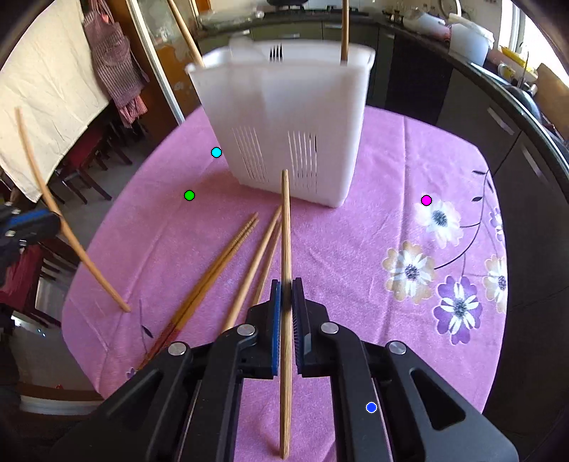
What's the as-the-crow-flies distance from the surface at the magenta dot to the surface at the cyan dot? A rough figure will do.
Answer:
284 millimetres
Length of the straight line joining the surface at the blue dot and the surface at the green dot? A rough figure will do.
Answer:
276 millimetres
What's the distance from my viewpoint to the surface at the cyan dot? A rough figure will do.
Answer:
290 millimetres
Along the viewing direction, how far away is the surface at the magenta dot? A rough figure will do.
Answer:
212 millimetres
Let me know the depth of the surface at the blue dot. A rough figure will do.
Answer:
41 millimetres
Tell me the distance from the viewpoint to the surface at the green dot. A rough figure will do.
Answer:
257 millimetres
